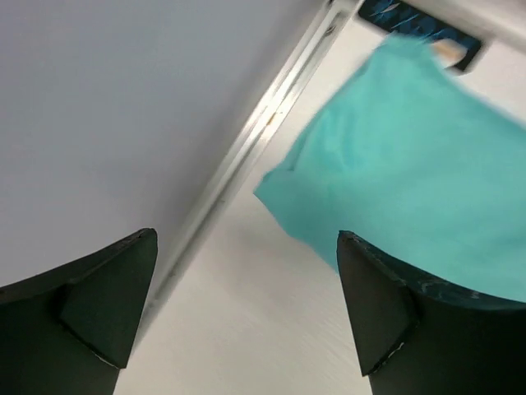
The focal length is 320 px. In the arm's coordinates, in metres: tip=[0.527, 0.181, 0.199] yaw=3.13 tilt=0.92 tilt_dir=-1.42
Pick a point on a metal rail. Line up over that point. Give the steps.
Metal rail: pixel (246, 156)
Going straight down, the gripper lands at: (287, 221)
Gap right in the image ~ -0.042 m
Gap up in the image ~ 0.064 m
Image right, in the arm's axes = (cos(yaw), sin(yaw)) = (cos(3.13), sin(3.13)) = (-1.000, 0.012)
Image up, in the arm's axes = (-sin(yaw), cos(yaw)) = (-0.012, -1.000)
Move = gap right * image right + gap up * image up = -0.042 * (-1.000, 0.012) + 0.064 * (-0.012, -1.000) = (0.041, -0.065) m
Goal = tip + move = (0.527, 0.181) + (0.041, -0.065) = (0.568, 0.116) m
Distance to move = sqrt(0.041**2 + (-0.065)**2) = 0.077 m
Already lined up (within 0.02 m)? 0.077 >= 0.02, so no
